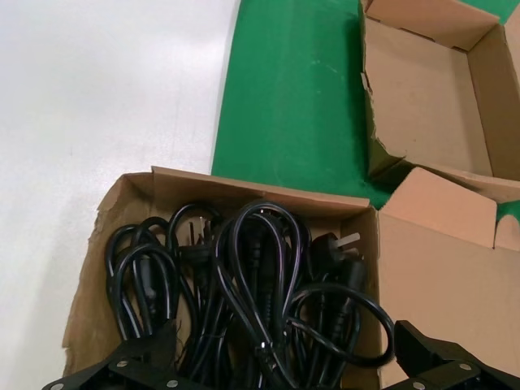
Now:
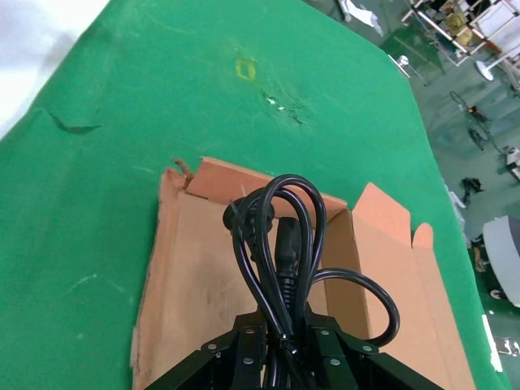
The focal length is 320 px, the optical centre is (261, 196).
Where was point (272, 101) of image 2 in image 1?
out of view
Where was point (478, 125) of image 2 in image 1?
out of view
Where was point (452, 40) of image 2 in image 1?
out of view
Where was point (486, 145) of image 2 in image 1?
out of view
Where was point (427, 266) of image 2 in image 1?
out of view
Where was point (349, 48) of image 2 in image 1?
out of view
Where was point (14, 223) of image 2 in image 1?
[270, 26]
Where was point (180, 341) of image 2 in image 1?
[377, 104]
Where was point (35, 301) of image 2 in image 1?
[291, 68]
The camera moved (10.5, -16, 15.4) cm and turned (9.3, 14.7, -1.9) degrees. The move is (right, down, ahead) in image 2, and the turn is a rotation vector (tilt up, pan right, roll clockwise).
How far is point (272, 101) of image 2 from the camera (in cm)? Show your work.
Same point in image 1: out of view, so can't triangulate
Depth by eye ≈ 46.8 cm
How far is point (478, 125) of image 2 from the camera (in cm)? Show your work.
Same point in image 1: out of view, so can't triangulate
Depth by eye ≈ 345.9 cm
